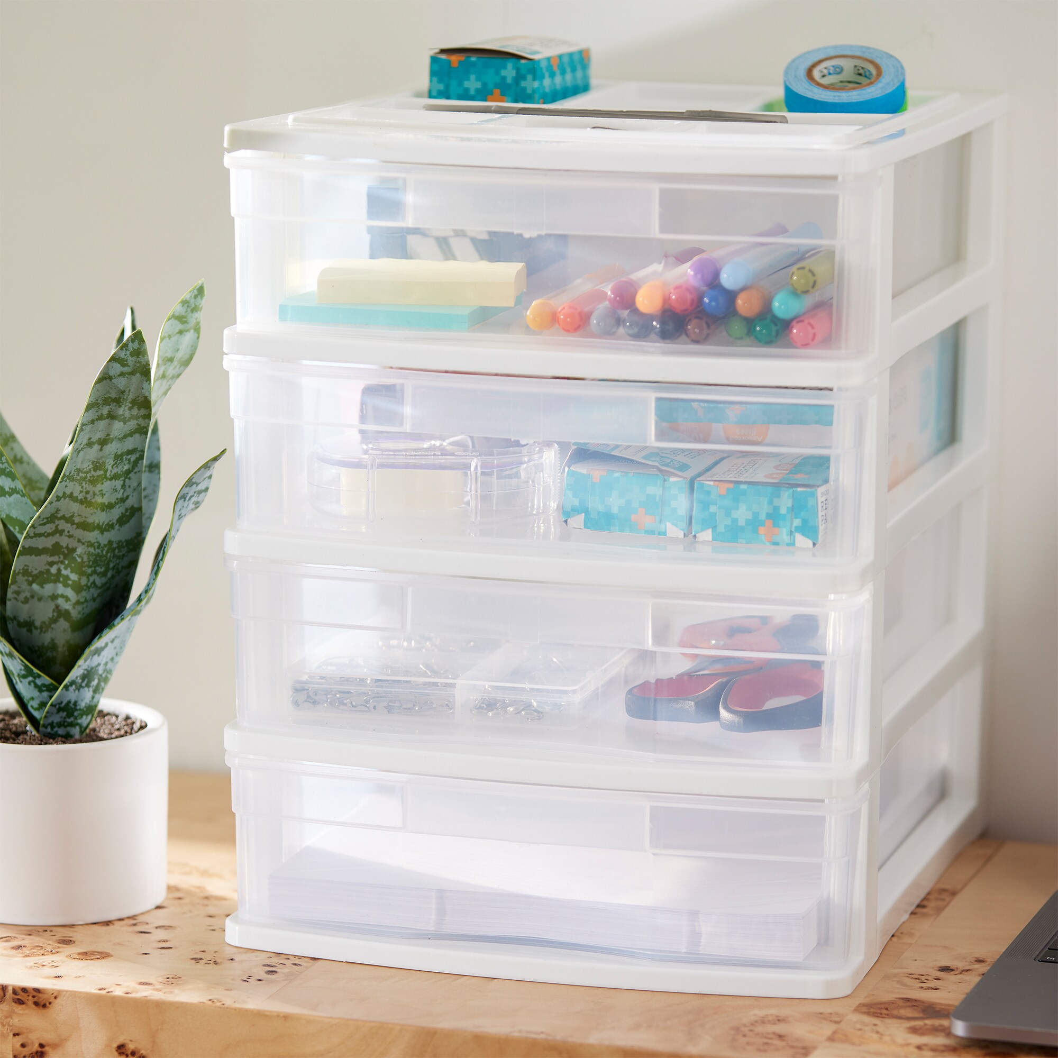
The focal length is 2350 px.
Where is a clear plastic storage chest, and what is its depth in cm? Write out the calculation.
Location: (611, 533)
Edges: (554, 977), (662, 89)
Size in pixels = sqrt((662 - 554)^2 + (977 - 89)^2) = 895 px
Physical size ≈ 38.4 cm
Depth = focal length * physical size / size in pixels = 2350 * 38.4 / 895 = 100.8 cm
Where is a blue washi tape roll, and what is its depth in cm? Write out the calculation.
Location: (845, 81)
Edges: (783, 80), (903, 81)
Size in pixels = sqrt((903 - 783)^2 + (81 - 80)^2) = 120 px
Physical size ≈ 5.5 cm
Depth = focal length * physical size / size in pixels = 2350 * 5.5 / 120 = 107.7 cm
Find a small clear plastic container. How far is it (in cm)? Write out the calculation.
Location: (430, 478)
Edges: (306, 478), (555, 480)
Size in pixels = sqrt((555 - 306)^2 + (480 - 478)^2) = 249 px
Physical size ≈ 10.8 cm
Depth = focal length * physical size / size in pixels = 2350 * 10.8 / 249 = 101.9 cm
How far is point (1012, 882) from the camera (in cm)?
115.0
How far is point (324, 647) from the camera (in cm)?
105.9
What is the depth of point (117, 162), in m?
1.274
